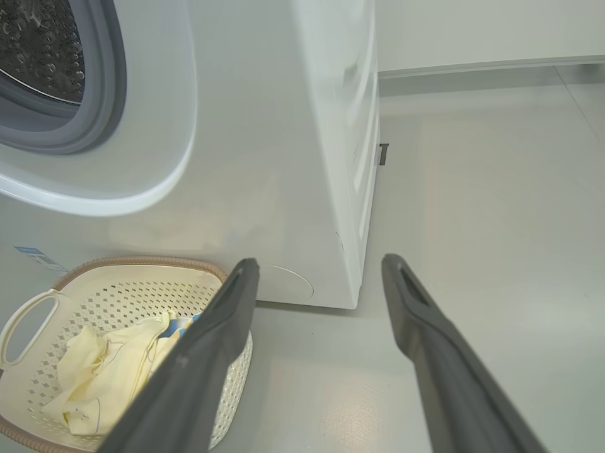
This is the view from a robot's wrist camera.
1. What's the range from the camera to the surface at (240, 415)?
40.3 centimeters.
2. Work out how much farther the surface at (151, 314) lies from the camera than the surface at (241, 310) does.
The surface at (151, 314) is farther by 44.1 centimeters.
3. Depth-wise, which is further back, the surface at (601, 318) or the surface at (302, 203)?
That's the surface at (601, 318).
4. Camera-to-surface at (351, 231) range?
35.0 centimeters or so.
